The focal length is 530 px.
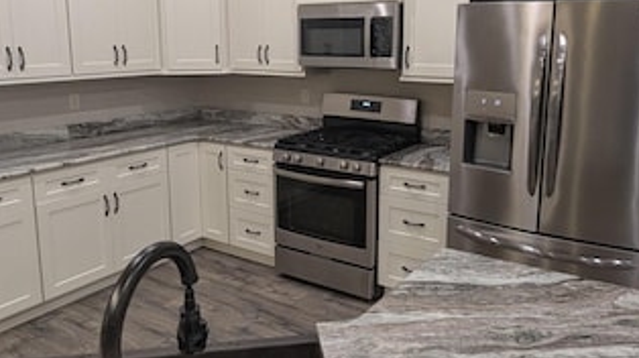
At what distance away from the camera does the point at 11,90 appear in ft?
11.5

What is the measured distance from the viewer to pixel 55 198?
318cm

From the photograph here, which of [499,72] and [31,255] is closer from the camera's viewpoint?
[499,72]

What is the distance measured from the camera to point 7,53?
3.14 meters

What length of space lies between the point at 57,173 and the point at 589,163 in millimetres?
2875

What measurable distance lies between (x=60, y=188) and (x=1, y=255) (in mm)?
453

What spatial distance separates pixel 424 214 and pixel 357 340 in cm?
193

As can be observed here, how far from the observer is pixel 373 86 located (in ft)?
12.3

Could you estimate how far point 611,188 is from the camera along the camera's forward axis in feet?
7.65

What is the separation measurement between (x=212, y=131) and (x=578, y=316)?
3307 mm

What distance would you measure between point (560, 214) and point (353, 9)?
5.73ft

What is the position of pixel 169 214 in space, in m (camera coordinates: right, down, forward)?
(-1.06, 0.23, 3.85)

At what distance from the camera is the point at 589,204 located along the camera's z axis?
2.39 m

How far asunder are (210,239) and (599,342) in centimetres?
326

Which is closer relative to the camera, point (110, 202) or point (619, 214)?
point (619, 214)

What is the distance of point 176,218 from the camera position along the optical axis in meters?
3.90

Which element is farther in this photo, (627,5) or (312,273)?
(312,273)

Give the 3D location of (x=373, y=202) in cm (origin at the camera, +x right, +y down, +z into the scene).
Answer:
(33, 13, 320)

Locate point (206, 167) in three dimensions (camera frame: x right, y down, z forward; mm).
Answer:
(-830, -103, 3967)

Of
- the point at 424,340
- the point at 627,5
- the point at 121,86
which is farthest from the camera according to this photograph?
the point at 121,86

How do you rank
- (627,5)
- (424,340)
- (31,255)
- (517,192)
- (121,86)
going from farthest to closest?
(121,86)
(31,255)
(517,192)
(627,5)
(424,340)

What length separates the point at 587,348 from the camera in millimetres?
1181

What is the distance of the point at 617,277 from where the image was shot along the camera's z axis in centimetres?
239
